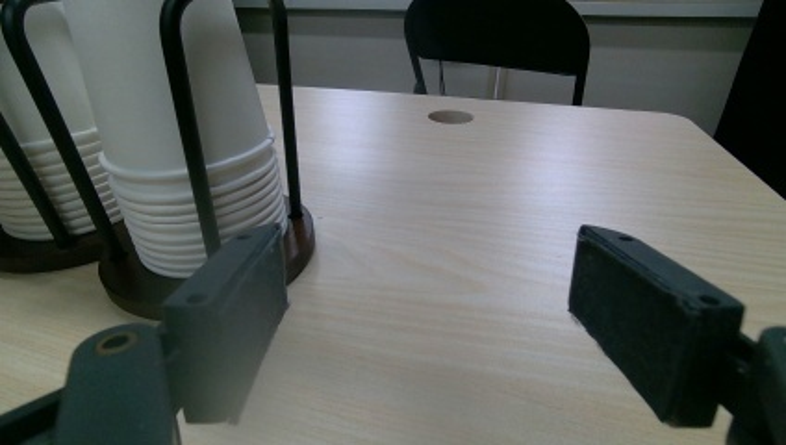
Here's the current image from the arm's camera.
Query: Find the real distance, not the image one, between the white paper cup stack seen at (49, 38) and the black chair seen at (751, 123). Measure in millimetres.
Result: 1392
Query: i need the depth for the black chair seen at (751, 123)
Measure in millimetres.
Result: 1033
